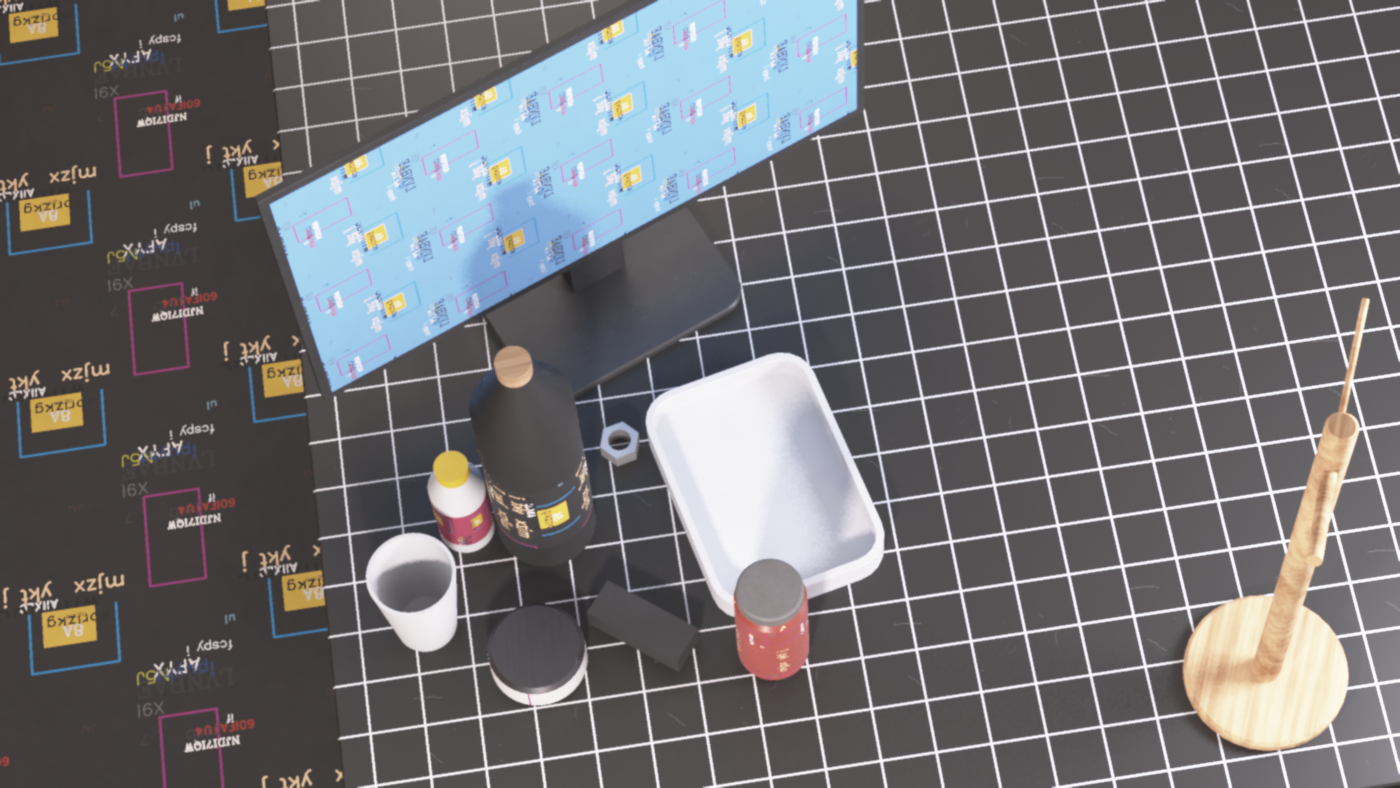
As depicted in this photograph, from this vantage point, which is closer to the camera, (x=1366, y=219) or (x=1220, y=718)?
(x=1220, y=718)

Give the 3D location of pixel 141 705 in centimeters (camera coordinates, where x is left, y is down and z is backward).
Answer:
(65.3, 36.4, -365.9)

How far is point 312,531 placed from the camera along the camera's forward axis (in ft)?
12.303

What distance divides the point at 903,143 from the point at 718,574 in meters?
0.476

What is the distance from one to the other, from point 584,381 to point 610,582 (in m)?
0.209

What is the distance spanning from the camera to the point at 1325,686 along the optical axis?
8.808ft

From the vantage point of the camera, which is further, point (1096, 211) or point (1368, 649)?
point (1096, 211)

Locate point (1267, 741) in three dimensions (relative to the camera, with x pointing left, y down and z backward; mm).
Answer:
(-483, 296, -2665)

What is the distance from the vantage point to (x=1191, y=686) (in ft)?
8.826

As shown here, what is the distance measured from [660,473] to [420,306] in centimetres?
26.8

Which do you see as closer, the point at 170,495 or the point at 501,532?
the point at 501,532

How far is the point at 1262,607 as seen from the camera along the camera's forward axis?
2720 mm

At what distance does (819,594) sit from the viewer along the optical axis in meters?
2.759

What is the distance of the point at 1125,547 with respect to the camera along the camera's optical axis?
9.076 feet

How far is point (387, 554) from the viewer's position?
2691 millimetres

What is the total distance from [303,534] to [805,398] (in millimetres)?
1083

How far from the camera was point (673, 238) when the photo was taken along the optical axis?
2.917 metres

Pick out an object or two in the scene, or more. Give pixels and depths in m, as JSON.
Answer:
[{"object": "can", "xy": [537, 654], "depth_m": 2.708}, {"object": "monitor", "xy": [561, 190], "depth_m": 2.711}]
